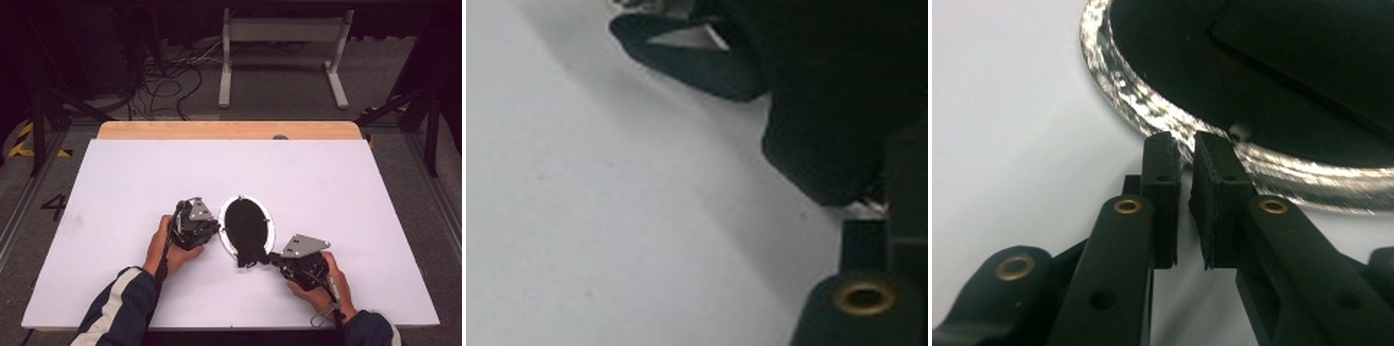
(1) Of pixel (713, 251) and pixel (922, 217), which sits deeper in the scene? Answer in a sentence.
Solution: Checking pixel (713, 251) against pixel (922, 217), the farther from the camera turns out to be pixel (713, 251).
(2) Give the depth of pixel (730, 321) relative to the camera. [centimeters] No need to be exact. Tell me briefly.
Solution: The scene depth at pixel (730, 321) is 11cm.
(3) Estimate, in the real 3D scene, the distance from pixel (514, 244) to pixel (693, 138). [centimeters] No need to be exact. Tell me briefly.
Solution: Pixel (514, 244) and pixel (693, 138) are 3cm apart.
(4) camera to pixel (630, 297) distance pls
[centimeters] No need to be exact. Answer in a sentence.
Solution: Relative to the camera, pixel (630, 297) sits at a depth of 11cm.
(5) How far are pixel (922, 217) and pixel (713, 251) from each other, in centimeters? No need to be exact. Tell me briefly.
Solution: Taking depth into account, pixel (922, 217) and pixel (713, 251) are 4cm apart.
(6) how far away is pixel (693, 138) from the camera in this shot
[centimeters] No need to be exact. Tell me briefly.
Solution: In camera coordinates, pixel (693, 138) has a depth of 12cm.
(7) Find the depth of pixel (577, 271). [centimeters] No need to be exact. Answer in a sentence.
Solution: From where the picture was taken, pixel (577, 271) is about 12cm away.
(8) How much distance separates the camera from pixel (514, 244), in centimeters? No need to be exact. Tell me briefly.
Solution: Pixel (514, 244) sits 12cm from the camera.
